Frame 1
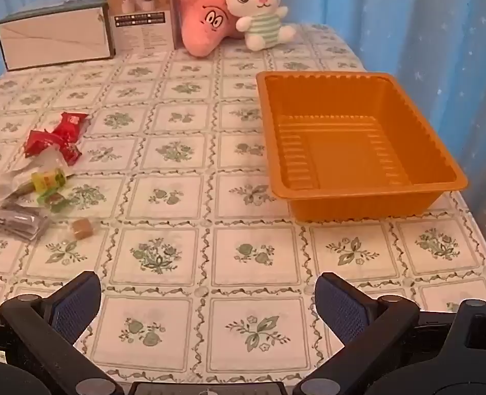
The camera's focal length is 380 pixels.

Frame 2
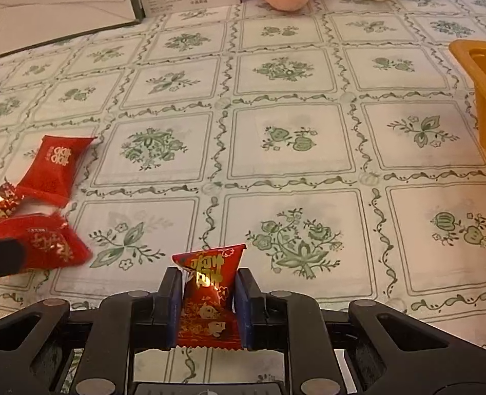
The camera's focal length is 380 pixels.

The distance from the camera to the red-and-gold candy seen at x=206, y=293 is 13.4 cm.
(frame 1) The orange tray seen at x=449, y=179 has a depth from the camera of 38.1 cm.
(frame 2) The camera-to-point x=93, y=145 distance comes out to 29.5 cm.
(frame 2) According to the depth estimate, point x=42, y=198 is 25.1 cm from the camera.
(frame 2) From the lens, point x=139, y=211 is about 24.2 cm away.
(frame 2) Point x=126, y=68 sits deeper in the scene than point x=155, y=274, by 16.5 cm.
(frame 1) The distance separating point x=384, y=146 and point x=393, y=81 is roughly 10.7 cm.
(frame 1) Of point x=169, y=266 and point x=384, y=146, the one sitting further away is point x=384, y=146.
